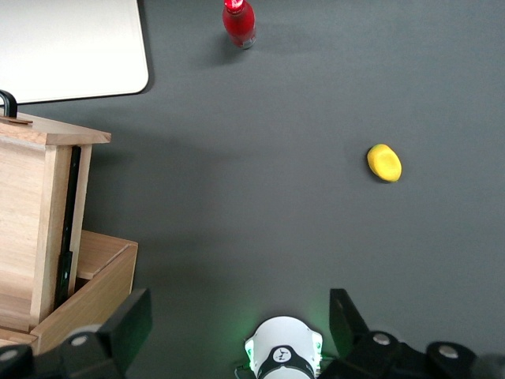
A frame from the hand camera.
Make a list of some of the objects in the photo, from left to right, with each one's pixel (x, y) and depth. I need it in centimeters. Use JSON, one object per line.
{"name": "wooden drawer cabinet", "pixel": [56, 276], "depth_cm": 44.3}
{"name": "red bottle", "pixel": [238, 20], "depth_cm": 45.9}
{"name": "yellow oval object", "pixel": [383, 161], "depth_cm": 60.4}

